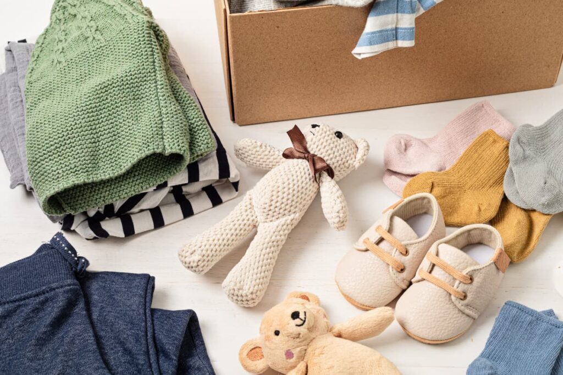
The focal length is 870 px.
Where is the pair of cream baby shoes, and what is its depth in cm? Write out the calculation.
Location: (422, 270)
Opposite edges: (345, 257), (498, 285)
Size in the image = √((498 - 345)² + (285 - 257)²) = 156 px
True size ≈ 12.4 cm
Depth = focal length · true size / size in the image = 870 · 12.4 / 156 = 69.2 cm
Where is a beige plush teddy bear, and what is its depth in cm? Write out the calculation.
Location: (276, 205)
Opposite edges: (204, 273), (342, 133)
Size in the image = √((342 - 204)² + (273 - 133)²) = 197 px
True size ≈ 16.5 cm
Depth = focal length · true size / size in the image = 870 · 16.5 / 197 = 72.9 cm
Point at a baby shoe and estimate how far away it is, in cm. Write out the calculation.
Location: (451, 286)
Opposite edges: (412, 336), (495, 230)
Size in the image = √((495 - 412)² + (336 - 230)²) = 135 px
True size ≈ 10.6 cm
Depth = focal length · true size / size in the image = 870 · 10.6 / 135 = 68.3 cm
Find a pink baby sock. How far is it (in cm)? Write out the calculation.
Location: (440, 145)
Opposite edges: (383, 174), (500, 115)
Size in the image = √((500 - 383)² + (174 - 115)²) = 131 px
True size ≈ 12.1 cm
Depth = focal length · true size / size in the image = 870 · 12.1 / 131 = 80.4 cm
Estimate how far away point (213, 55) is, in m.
0.898
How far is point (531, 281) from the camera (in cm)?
71.8
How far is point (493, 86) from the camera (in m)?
0.846
